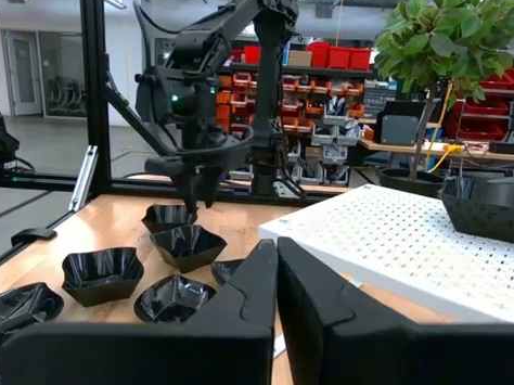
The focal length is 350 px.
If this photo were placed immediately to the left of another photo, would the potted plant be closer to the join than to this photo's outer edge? yes
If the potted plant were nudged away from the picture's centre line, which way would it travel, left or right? right
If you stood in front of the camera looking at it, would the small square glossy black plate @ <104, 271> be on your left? no
